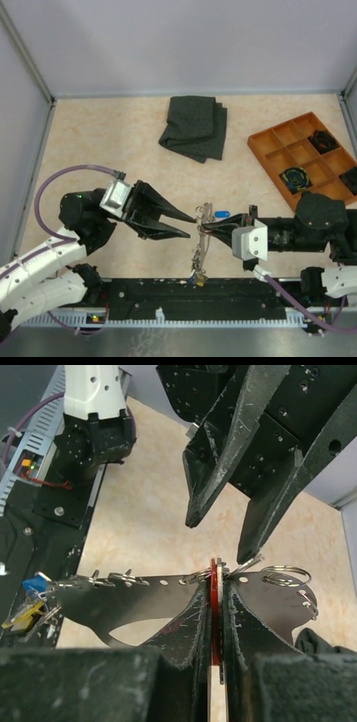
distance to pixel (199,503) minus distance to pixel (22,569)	-316 millimeters.
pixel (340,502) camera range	976 millimeters.
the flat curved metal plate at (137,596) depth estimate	168 millimeters.
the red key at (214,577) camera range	130 millimeters.
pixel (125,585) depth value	166 millimeters.
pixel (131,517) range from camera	587 millimeters.
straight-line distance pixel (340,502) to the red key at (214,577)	998 millimeters.
